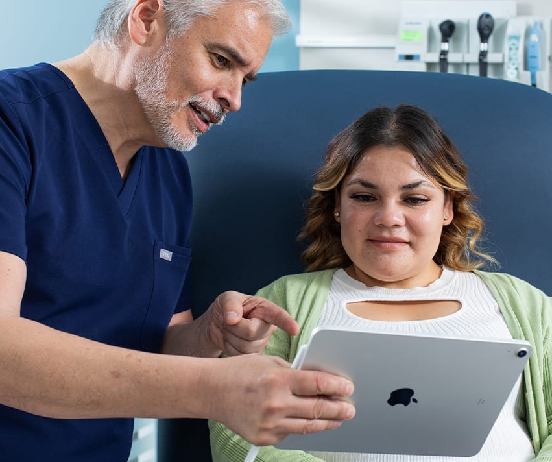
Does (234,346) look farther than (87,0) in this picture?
No

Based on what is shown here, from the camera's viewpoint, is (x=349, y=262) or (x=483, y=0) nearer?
(x=349, y=262)

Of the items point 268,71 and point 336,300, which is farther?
point 268,71

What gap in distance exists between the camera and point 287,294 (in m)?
1.42

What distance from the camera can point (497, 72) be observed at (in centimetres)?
238

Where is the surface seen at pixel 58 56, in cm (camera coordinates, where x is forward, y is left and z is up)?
(205, 55, 44)

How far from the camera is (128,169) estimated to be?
1307mm

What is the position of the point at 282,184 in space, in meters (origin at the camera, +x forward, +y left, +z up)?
(1.60, -0.01, 0.09)

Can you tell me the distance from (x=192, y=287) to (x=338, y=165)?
38cm

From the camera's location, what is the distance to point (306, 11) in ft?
8.35

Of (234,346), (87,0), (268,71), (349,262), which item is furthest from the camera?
(268,71)

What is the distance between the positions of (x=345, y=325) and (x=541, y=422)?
35 cm

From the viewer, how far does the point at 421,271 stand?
4.71 ft

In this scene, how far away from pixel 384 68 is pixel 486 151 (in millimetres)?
966

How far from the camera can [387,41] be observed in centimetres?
245

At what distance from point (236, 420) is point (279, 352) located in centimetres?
53

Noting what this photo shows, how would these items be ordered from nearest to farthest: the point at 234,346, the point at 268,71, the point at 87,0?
1. the point at 234,346
2. the point at 87,0
3. the point at 268,71

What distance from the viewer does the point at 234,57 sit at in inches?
47.0

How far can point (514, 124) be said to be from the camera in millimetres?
1600

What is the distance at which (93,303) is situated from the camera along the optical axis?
47.7 inches

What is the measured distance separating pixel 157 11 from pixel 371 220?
49 centimetres

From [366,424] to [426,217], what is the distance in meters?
0.48

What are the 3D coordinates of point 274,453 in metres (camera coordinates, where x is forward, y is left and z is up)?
(1.23, 0.00, -0.34)
